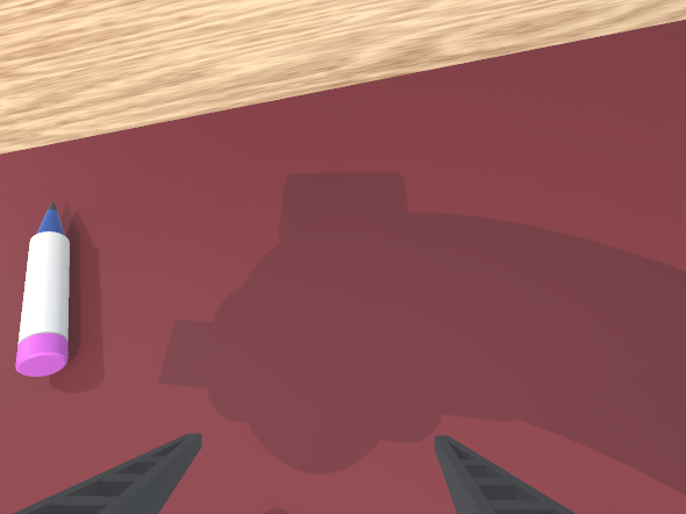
- Which is the far one, pixel [302, 325] or pixel [74, 236]?
- That's pixel [74, 236].
- Tell me how far into the scene pixel [98, 165] sits, measured from the camera. (Unit: cm)
- Estimated at 28.1 centimeters.
- distance from the marker seen at [45, 301] to pixel [114, 328] (cm)?
- The distance is about 3.5 centimeters.
- The marker seen at [45, 301] is how far from the camera (cm)?
- It's 18.7 centimeters away.
- Based on this photo, what's the distance between pixel [357, 173] and pixel [569, 421] (cm)?
- I'd say 16.1 centimeters.
- Depth reading at pixel [114, 328] (cm)?
- Roughly 19.1 centimeters.
- Pixel [569, 421] is it farther from camera than pixel [128, 280]?
- nope
